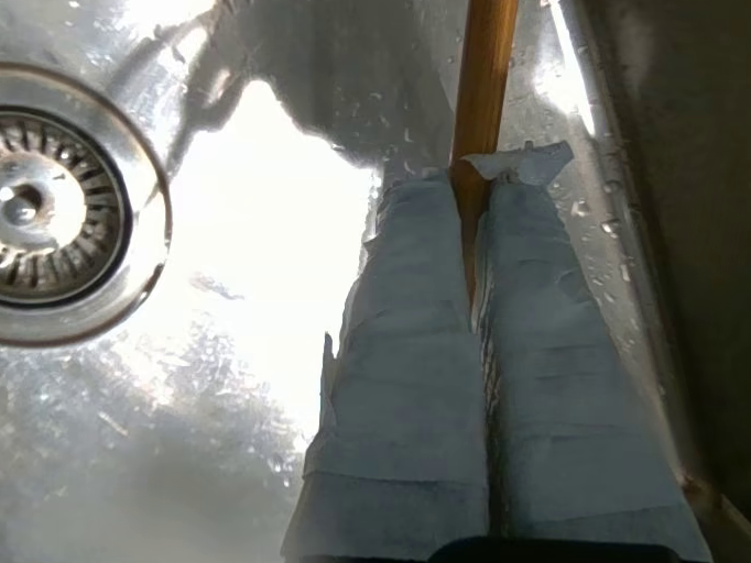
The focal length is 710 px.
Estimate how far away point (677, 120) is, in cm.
26.4
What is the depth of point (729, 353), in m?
0.28
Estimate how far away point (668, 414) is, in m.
0.34
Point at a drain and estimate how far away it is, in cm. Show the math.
Pixel: (10, 203)
Endpoints: (10, 65), (10, 342)
Size in pixels = 342 - 65 = 277 px
Physical size ≈ 11.8 cm
Depth = focal length · physical size / size in pixels = 710 · 11.8 / 277 = 30.2 cm
